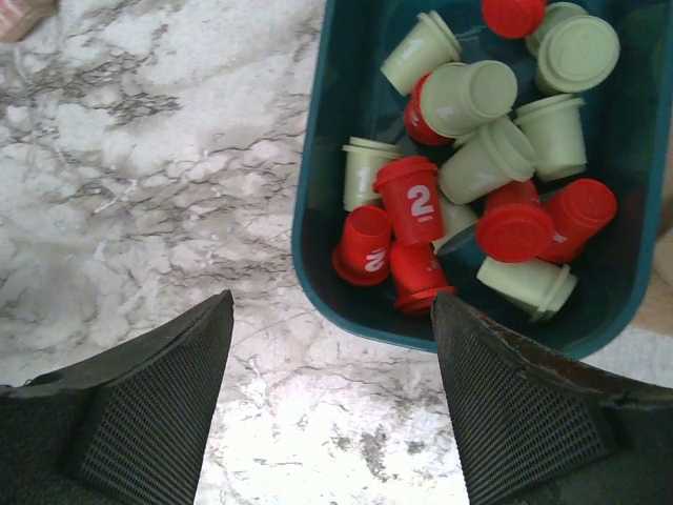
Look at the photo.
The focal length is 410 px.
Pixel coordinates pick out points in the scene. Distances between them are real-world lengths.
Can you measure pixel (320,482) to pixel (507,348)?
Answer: 22.6 cm
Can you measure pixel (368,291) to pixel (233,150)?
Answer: 14.7 cm
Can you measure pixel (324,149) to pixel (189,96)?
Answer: 15.2 cm
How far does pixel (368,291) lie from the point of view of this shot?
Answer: 25.1 cm
